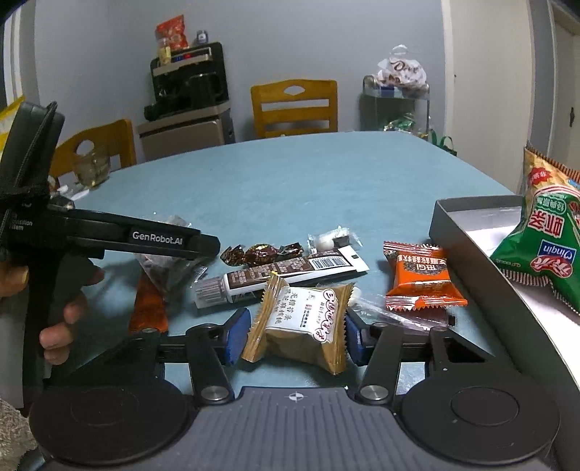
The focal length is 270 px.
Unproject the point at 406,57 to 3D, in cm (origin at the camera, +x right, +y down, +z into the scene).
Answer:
(59.4, -101.7, 110.9)

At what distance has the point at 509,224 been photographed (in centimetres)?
25.3

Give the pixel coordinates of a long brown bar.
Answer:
(260, 275)

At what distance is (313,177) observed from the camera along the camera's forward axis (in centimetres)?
42.3

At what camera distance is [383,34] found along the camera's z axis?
3.795 feet

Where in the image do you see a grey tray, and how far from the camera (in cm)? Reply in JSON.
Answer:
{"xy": [471, 250], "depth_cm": 17.6}

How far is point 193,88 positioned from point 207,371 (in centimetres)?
146.1

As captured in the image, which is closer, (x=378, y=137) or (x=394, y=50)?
(x=378, y=137)

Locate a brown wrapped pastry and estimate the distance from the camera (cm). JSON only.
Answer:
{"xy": [303, 322], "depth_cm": 11.9}

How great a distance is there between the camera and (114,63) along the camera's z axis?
1077mm

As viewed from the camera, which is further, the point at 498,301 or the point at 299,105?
the point at 299,105

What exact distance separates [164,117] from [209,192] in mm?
993

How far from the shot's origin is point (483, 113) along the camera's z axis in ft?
5.019

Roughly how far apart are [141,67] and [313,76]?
1.033 meters

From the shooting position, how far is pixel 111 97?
1.194m

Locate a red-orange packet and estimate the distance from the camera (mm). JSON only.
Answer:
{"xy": [149, 304], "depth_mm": 189}

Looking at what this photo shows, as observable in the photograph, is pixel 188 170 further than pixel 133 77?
No

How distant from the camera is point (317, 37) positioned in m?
1.166

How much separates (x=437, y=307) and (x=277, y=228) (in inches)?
7.55

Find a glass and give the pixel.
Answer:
(91, 169)

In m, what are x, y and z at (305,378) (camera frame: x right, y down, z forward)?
(0.005, 0.080, 0.149)

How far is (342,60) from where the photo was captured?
1.252m

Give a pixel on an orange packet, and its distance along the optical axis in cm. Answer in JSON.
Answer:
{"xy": [421, 279], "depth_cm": 17.1}
